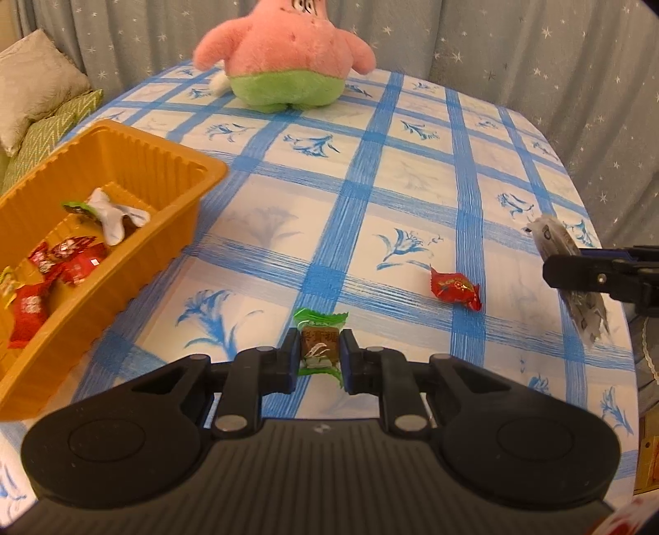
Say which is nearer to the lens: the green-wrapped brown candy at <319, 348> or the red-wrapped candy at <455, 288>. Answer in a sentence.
Comparing the green-wrapped brown candy at <319, 348> with the red-wrapped candy at <455, 288>, the nearer to the camera is the green-wrapped brown candy.
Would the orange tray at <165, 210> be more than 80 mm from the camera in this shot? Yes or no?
Yes
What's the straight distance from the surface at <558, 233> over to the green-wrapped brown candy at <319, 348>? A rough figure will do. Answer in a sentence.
Taking depth into account, the surface at <558, 233> and the green-wrapped brown candy at <319, 348> are 149 mm apart.
